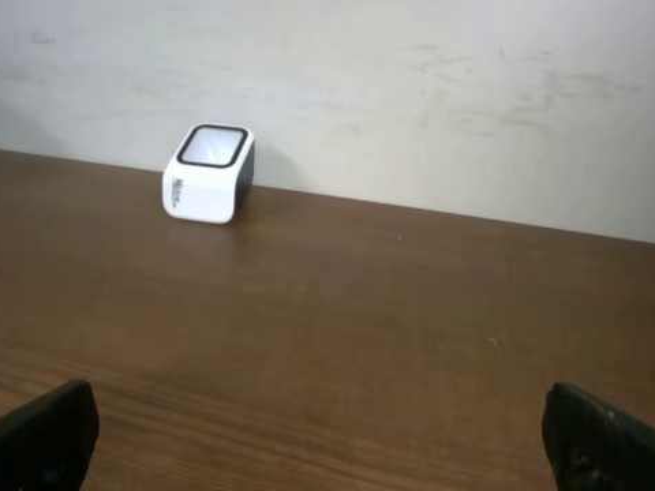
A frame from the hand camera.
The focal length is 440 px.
Query: closer one? the spot at [621, 179] / the spot at [82, 359]
Result: The spot at [82, 359]
Query: closer one? the spot at [257, 207] / the spot at [71, 340]
Result: The spot at [71, 340]
Query: Give me the depth of the spot at [644, 131].
Result: 53.3 cm
Query: How far is the spot at [257, 207] to the spot at [82, 359]?
Result: 30.5 cm
Query: Estimate depth: the spot at [459, 225].
Result: 58.7 cm
Query: how far apart the spot at [459, 225] and the spot at [239, 90]
Result: 34.5 cm
Query: For the log: distance between the spot at [71, 340] and the spot at [621, 179]?
Result: 63.3 cm
